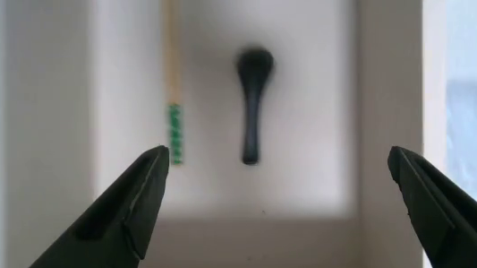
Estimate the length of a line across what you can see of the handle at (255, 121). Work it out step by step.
Real size: about 14.5 cm
Endpoints: (255, 47), (255, 163)
Apparent size = 163 - 47 = 116 px
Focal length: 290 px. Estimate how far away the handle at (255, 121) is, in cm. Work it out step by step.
Distance from the camera = focal length * real size / apparent size = 290 * 14.5 / 116 = 36.2 cm
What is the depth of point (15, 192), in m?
0.237
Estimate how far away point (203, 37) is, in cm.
36.9
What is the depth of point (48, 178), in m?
0.277
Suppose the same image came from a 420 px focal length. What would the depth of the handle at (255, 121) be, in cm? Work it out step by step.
Distance from the camera = focal length * real size / apparent size = 420 * 14.5 / 116 = 52.5 cm
